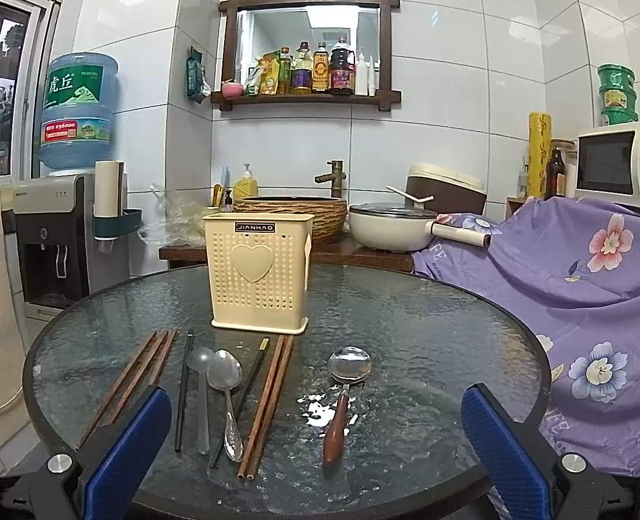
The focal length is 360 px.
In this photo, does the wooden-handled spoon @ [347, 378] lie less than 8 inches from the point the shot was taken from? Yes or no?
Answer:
no
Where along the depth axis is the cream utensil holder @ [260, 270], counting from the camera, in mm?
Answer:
about 467 millimeters
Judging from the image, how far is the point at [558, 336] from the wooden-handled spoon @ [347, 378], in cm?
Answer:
about 61.2 centimeters
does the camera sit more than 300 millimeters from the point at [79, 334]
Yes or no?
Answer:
yes
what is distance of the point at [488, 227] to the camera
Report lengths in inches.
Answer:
about 38.7 inches
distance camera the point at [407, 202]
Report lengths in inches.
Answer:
about 45.8 inches
